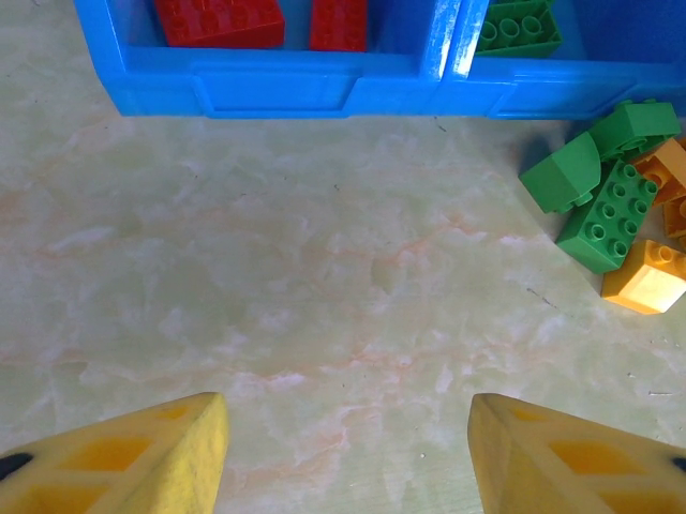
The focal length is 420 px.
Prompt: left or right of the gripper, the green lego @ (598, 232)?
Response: right

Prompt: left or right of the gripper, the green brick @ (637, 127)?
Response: right

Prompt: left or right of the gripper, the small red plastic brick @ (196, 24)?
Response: left

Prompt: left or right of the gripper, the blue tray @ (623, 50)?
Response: right

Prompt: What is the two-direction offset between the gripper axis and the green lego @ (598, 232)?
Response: right by 14.2cm, down by 3.2cm

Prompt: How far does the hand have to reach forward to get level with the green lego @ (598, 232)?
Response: 15.0cm

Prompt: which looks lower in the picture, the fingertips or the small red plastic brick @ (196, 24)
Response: the fingertips

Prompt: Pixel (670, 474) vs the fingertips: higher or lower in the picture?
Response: lower

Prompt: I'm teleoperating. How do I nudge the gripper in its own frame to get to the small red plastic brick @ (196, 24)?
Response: left by 8.4cm, up by 7.2cm, forward by 18.7cm

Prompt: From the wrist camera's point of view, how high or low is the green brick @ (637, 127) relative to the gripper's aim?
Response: up by 2.3cm

